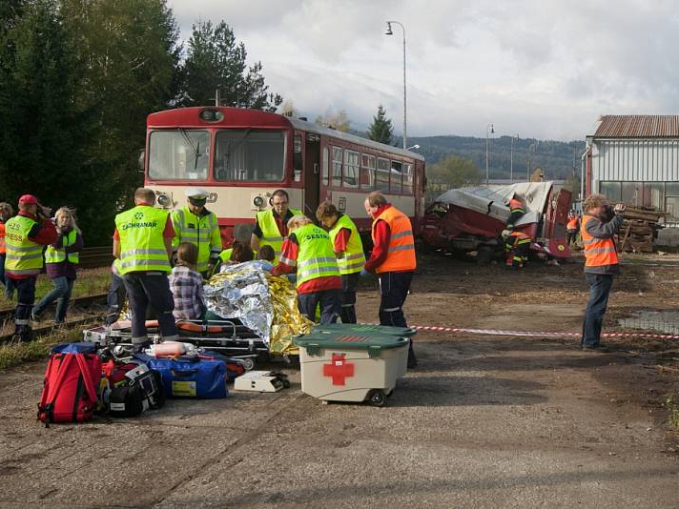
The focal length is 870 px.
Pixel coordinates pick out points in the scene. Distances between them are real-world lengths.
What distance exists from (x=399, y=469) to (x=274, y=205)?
18.7 feet

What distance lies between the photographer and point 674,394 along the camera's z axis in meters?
7.69

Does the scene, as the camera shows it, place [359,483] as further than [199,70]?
No

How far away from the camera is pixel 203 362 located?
7.48 metres

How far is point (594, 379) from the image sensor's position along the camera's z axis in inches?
329

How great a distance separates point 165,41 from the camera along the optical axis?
41778 millimetres

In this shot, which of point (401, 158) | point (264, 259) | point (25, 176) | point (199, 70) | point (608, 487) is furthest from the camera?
point (199, 70)

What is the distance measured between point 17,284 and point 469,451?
667 centimetres

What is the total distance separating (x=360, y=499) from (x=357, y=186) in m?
14.0

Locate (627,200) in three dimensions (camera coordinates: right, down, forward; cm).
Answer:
(1153, -215, 3459)

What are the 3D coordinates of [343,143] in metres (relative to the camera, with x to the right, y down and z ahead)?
(0.09, -2.27, 17.66)

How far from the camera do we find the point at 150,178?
1525 cm

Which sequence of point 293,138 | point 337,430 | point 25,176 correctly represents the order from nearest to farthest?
point 337,430 < point 293,138 < point 25,176

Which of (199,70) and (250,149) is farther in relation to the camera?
(199,70)

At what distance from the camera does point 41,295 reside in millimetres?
14618

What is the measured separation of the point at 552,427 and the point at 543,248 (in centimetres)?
1769

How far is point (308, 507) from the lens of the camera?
4754mm

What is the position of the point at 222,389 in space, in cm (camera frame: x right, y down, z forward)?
(-100, 116, 745)

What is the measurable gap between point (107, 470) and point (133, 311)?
127 inches

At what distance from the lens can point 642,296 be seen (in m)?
16.3

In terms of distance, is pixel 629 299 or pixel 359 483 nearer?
pixel 359 483

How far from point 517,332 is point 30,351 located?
20.0ft

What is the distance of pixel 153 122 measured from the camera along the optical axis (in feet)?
50.2
